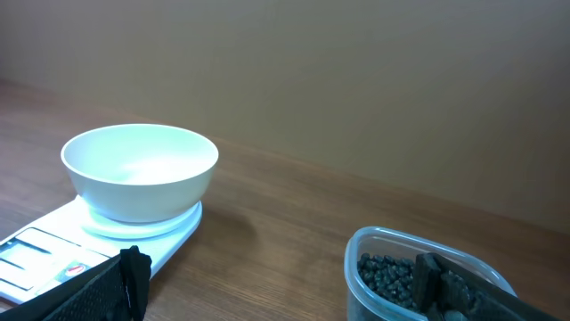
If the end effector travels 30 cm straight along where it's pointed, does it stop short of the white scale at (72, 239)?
No.
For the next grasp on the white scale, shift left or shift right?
I'm going with left.
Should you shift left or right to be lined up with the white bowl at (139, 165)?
Easy: left.
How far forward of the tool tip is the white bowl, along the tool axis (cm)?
Roughly 29.1 cm.
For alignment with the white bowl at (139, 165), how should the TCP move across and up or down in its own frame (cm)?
To line the gripper up with the white bowl at (139, 165) in its own frame, it should move 20.2 cm to the left and 10.3 cm down.
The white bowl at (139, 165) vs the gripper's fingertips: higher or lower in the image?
In the image, the white bowl at (139, 165) appears higher than the gripper's fingertips.
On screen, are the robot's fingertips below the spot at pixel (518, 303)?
No.
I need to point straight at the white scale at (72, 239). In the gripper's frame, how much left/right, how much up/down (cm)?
It's 22.3 cm to the left and 13.1 cm down in the gripper's frame.
